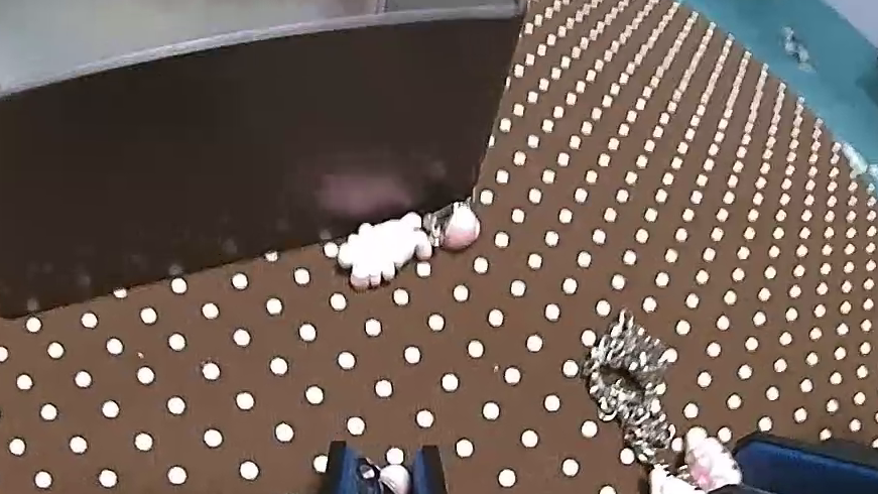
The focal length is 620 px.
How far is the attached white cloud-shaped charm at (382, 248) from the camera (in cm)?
17.2
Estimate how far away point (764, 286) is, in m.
0.18
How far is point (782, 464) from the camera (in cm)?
12.4
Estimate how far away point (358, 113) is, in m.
0.13
